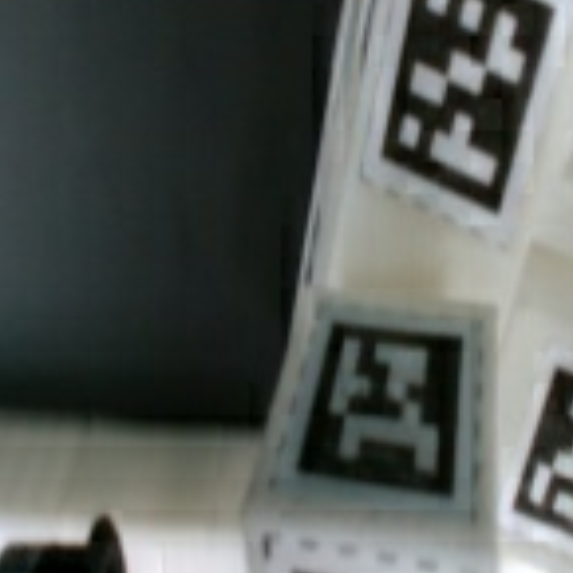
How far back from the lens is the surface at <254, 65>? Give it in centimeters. Approximately 20.2 cm.
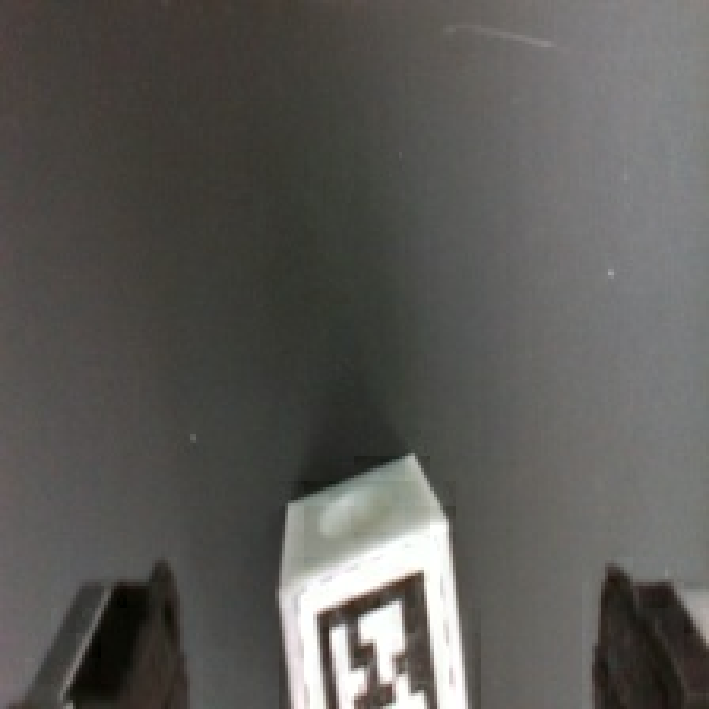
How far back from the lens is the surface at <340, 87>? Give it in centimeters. Approximately 11.3 cm.
